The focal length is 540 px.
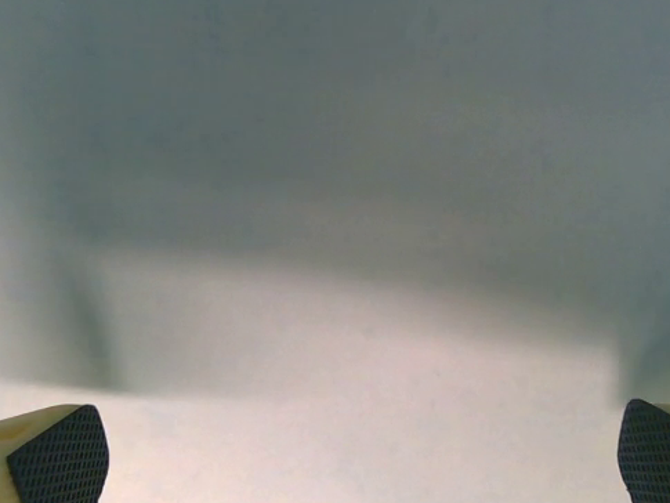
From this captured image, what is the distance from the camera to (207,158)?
88 millimetres

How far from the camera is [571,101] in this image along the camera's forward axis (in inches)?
3.14

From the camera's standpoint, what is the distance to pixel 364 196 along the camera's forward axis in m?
0.088

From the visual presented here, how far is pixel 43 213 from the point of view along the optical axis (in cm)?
9.3

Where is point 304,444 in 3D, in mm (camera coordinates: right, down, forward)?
(-6, 38, 108)

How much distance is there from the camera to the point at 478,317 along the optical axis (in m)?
0.095

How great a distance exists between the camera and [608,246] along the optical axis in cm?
8.8

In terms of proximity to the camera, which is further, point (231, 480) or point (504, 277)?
point (231, 480)

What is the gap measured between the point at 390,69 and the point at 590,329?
0.057m

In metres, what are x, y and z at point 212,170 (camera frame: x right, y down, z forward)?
(-0.020, -0.013, 0.088)

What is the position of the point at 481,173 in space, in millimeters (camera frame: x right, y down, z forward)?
(23, -12, 85)

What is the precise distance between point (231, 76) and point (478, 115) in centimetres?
3.8

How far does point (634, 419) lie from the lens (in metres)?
0.088

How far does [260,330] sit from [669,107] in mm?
77

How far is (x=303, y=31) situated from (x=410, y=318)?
5.1cm

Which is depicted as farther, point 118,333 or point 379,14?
point 118,333

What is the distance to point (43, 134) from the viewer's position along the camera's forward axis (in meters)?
0.088

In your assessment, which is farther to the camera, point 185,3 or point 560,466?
point 560,466

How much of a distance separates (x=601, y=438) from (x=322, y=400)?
54 mm

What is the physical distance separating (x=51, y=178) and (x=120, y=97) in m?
0.019

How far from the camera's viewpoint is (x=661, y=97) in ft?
0.258
